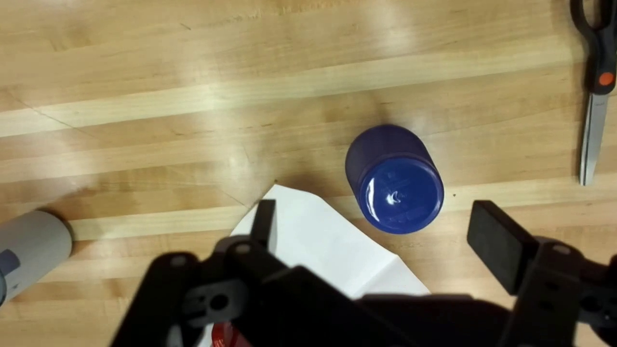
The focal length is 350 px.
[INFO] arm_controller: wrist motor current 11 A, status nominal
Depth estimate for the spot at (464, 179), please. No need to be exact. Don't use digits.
Thirty-five centimetres
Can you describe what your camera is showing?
My black gripper is over a striped wooden tabletop with a dark blue cylindrical object, a folded white sheet, a pair of scissors, a pale cylinder at the left edge and something red partly hidden behind the gripper.
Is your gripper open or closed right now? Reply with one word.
Open
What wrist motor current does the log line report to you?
The log line reports a wrist motor current of 11 A.
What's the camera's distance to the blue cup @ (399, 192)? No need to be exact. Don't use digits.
Twenty-four centimetres
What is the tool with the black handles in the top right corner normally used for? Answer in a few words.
Cutting paper and similar materials.
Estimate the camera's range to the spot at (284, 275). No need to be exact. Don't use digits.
Nine centimetres
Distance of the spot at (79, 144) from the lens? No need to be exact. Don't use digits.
Thirty-eight centimetres
